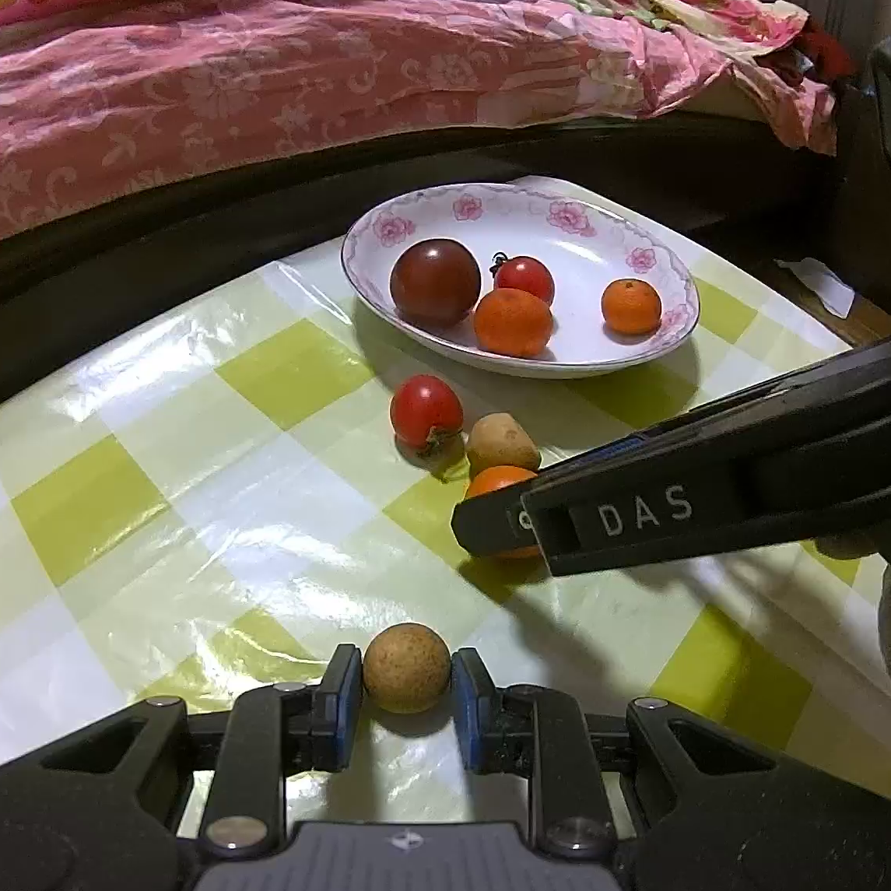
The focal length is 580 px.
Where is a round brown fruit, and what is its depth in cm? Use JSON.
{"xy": [407, 664], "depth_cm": 14.9}
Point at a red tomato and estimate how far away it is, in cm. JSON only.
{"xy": [424, 412], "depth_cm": 21.8}
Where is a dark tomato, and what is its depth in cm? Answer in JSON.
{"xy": [437, 278], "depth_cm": 24.3}
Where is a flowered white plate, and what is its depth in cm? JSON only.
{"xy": [584, 243], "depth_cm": 31.2}
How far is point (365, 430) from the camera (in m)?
0.24
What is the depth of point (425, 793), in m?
0.15
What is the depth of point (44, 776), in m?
0.06
